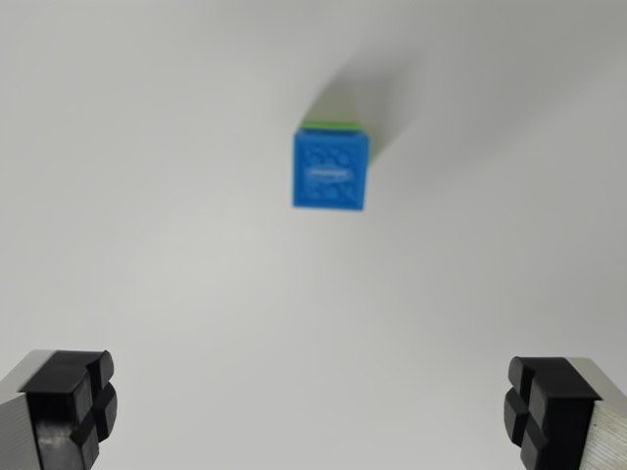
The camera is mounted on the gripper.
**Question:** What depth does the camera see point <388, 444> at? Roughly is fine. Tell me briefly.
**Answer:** Roughly 0.55 m from the viewpoint.

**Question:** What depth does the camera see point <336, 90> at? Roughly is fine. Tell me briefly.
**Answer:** Roughly 0.44 m from the viewpoint.

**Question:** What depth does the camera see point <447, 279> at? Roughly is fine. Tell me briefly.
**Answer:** Roughly 0.49 m from the viewpoint.

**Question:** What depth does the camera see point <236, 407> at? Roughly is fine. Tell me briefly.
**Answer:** Roughly 0.54 m from the viewpoint.

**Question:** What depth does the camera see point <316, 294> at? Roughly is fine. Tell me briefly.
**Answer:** Roughly 0.50 m from the viewpoint.

